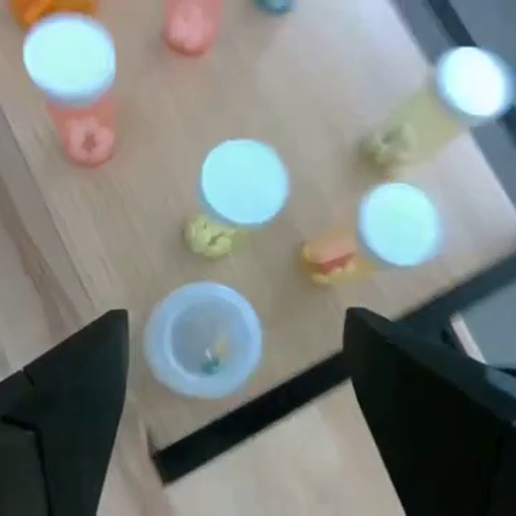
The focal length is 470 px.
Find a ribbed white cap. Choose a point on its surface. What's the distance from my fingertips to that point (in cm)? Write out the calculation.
Where the fingertips would meet: pixel (248, 337), depth ~ 10.9 cm
Ribbed white cap: pixel (68, 50), depth ~ 13.6 cm
Ahead = object depth - fingertip depth = 13.6 - 10.9 = 2.7 cm
Right of the fingertips ~ -5.0 cm
Down from the fingertips ~ -7.9 cm
Straight-line distance = sqrt(ahead**2 + right**2 + down**2) = sqrt(2.7**2 + (-5.0)**2 + (-7.9)**2) = 9.7 cm
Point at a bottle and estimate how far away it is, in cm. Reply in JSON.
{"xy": [466, 98], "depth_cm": 15.5}
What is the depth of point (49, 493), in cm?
6.3
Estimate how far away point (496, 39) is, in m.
1.506
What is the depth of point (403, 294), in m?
0.202
